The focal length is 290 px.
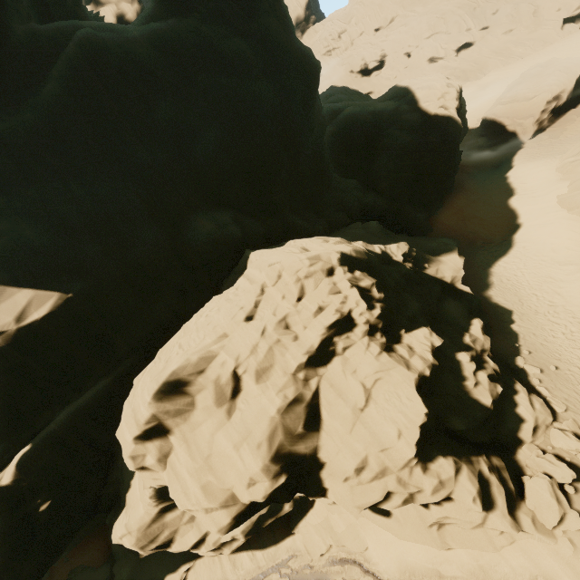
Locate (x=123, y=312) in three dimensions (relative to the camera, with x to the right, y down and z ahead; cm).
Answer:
(-931, 124, 1623)

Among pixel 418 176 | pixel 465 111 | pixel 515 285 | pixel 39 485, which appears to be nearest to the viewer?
pixel 39 485

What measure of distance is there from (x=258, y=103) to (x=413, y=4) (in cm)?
6311

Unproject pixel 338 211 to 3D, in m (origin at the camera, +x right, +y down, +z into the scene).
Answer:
(4.41, -7.13, 26.36)

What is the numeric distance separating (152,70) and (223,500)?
2646 centimetres

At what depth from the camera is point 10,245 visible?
48.6ft

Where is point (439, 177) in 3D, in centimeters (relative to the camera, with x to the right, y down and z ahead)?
(1557, -1179, 3030)

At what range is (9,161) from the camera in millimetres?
17484

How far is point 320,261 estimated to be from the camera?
13094 mm

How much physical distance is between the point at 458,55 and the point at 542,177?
42.0 m

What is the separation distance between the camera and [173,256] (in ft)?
64.1

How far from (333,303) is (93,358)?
1349 cm

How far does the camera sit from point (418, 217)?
29375 millimetres

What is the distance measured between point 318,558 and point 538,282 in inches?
905

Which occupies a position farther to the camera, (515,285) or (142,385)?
(515,285)

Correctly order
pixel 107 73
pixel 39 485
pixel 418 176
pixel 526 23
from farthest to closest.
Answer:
pixel 526 23
pixel 418 176
pixel 107 73
pixel 39 485

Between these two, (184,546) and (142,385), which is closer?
(142,385)

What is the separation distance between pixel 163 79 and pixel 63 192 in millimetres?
10969

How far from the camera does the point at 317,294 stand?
42.7 feet

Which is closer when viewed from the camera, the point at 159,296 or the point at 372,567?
the point at 372,567

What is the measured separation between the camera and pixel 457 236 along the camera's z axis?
28.0 m

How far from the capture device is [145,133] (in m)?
21.4

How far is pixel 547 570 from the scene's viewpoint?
10.4 meters
